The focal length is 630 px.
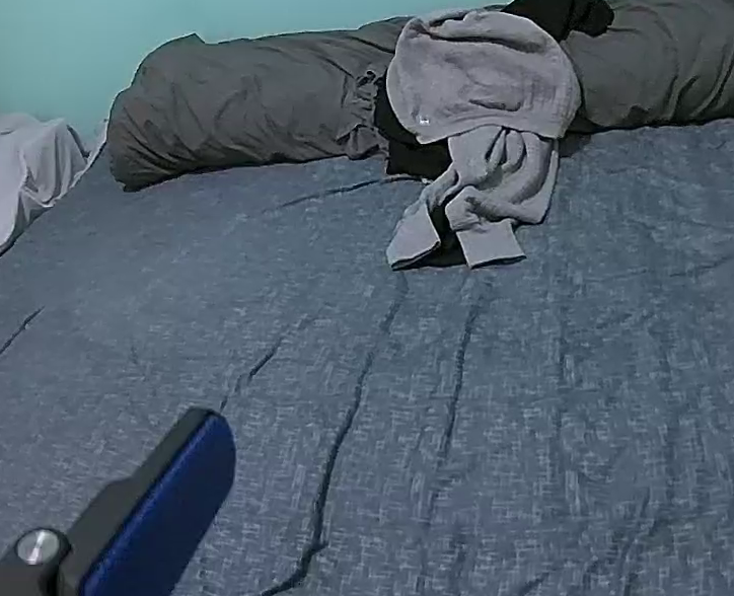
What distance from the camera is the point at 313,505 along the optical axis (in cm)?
56.0

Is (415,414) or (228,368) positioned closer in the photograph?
(415,414)

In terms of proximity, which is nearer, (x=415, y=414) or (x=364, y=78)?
(x=415, y=414)

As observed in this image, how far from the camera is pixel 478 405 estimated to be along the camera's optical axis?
1.997ft

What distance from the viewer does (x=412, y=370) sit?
675 mm

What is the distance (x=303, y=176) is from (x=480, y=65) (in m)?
0.380

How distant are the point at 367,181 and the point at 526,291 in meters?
0.424

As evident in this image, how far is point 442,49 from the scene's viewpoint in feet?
3.226

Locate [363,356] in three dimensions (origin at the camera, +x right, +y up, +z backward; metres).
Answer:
(-0.005, -0.067, -0.714)

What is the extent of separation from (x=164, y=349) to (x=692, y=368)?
0.661m

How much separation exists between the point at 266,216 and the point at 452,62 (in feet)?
1.351

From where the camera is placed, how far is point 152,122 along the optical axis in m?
1.210

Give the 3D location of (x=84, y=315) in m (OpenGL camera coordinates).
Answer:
(-0.471, -0.038, -0.953)

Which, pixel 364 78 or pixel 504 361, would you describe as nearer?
pixel 504 361

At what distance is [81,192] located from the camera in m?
1.394

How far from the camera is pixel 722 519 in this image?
0.421 metres

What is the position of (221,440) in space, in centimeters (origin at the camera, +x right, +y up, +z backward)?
(-2.9, -2.7, -11.6)

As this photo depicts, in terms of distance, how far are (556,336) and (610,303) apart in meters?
0.080

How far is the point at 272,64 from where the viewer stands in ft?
3.965

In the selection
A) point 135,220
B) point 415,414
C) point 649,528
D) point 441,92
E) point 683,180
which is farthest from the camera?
point 135,220

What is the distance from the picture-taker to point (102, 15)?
1.451 metres

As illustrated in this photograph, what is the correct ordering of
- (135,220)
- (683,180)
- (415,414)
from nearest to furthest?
(415,414) < (683,180) < (135,220)

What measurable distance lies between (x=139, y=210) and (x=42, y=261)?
0.777 feet
